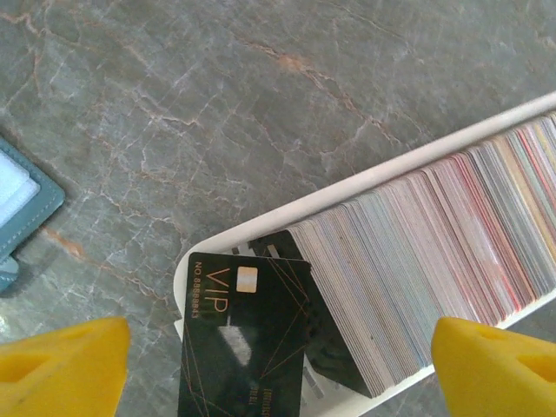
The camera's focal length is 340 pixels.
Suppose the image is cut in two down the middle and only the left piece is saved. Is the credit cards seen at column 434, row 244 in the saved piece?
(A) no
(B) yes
A
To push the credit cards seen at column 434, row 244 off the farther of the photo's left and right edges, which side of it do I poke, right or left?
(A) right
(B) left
A
